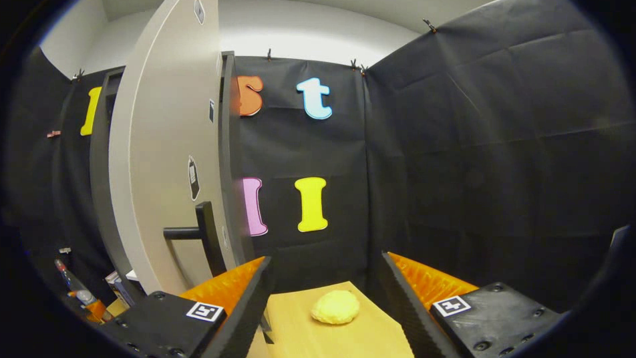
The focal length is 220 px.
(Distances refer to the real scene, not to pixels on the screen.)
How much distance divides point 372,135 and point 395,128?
0.577ft

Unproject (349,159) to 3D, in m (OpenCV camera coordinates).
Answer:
(0.157, -0.108, 1.067)

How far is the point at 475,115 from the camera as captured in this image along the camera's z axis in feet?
1.629

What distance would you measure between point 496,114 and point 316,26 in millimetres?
1468

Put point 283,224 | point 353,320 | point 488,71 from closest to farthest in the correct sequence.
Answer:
point 488,71, point 353,320, point 283,224

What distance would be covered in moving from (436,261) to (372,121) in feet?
2.653

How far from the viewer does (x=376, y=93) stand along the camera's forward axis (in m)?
0.982

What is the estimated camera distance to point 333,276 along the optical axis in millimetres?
1058

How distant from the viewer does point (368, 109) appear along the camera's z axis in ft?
3.480

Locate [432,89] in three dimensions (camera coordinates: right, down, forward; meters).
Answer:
(0.424, -0.367, 0.640)

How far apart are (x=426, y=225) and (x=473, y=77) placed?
2.045ft

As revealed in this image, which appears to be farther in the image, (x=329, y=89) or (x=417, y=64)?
(x=329, y=89)

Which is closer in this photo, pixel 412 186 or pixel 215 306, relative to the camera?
pixel 215 306

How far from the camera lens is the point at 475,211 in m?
0.527

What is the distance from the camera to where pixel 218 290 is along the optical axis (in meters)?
0.092

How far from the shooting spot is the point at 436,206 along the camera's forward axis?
68.3 centimetres

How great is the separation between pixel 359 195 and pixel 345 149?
279mm

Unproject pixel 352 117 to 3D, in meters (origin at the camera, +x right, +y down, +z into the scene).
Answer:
(0.182, -0.368, 1.073)

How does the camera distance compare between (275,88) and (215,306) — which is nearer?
(215,306)

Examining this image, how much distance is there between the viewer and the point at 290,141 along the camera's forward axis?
965 mm

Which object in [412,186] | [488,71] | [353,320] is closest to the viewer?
[488,71]

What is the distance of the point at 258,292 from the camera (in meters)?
0.107

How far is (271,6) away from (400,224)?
1.854m
